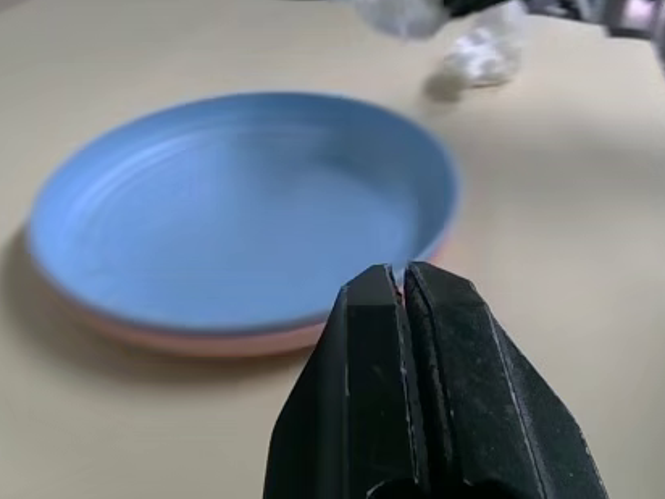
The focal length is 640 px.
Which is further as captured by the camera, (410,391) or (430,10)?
(430,10)

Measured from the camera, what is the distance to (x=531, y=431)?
64mm

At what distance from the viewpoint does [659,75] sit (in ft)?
1.608

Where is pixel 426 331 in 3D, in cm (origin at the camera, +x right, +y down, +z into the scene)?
(1.1, 0.9, 7.4)

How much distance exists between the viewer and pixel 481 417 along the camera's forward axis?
0.207 feet

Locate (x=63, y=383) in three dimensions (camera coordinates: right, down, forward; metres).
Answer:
(-0.100, 0.050, 0.239)

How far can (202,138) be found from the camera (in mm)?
372

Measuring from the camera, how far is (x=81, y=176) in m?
0.326

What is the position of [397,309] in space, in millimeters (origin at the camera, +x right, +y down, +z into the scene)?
(8, 7, 79)

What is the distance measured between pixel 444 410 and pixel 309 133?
32.2 cm

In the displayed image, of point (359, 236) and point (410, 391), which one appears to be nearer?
point (410, 391)

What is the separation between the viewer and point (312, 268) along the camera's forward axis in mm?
287

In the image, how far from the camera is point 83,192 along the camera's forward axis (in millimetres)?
323

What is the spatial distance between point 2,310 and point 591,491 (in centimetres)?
26.6

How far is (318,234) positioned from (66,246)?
4.51 inches

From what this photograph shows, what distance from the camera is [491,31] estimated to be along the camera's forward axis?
484 mm

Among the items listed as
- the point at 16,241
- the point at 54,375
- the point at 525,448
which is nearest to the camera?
the point at 525,448

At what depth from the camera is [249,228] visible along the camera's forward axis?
0.311 metres

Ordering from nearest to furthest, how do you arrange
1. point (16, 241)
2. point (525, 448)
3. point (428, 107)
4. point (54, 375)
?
point (525, 448) → point (54, 375) → point (16, 241) → point (428, 107)

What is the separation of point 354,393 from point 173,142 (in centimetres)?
32.2

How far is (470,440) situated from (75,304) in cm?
21.3

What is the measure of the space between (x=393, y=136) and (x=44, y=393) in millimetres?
209
